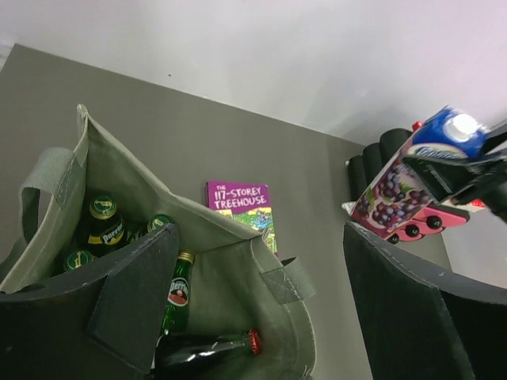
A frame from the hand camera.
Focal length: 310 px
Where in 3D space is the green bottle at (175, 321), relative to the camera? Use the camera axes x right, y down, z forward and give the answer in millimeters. (-120, 191, 451)
